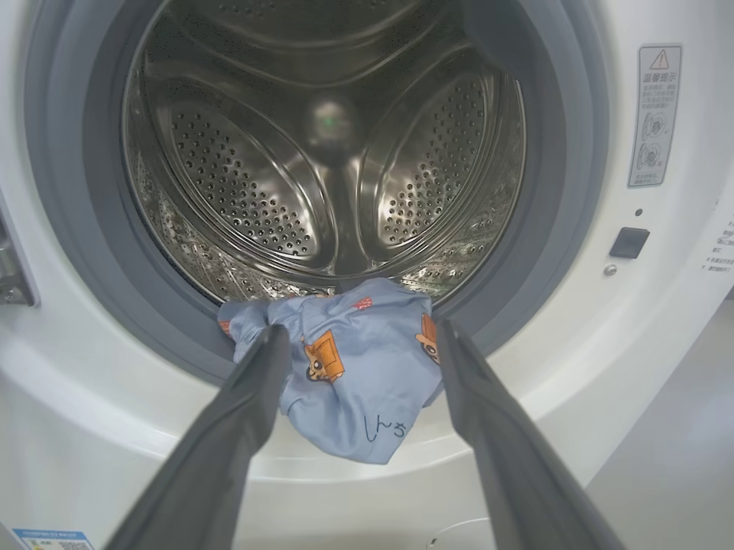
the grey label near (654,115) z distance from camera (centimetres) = 21.6
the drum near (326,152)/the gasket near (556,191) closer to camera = gasket
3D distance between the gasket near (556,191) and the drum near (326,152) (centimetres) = 37.4
